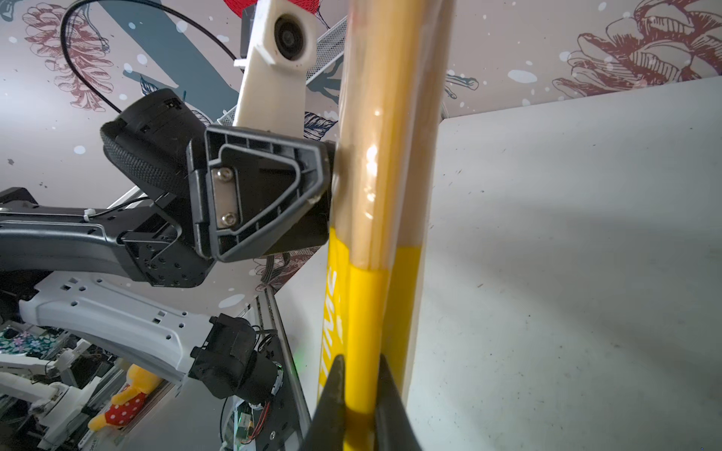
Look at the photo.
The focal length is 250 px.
- Is point x=531, y=372 more remote from the camera than point x=226, y=427? Format: JSON
- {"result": false}
- what is distance of point x=297, y=396 to the camera
Measure in millimeters. A rough figure will do. Format: JSON
- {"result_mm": 391}
- In this picture, how far from the camera is point x=117, y=36 (millimeters)? A rough figure will do. Format: JSON
- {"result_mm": 496}
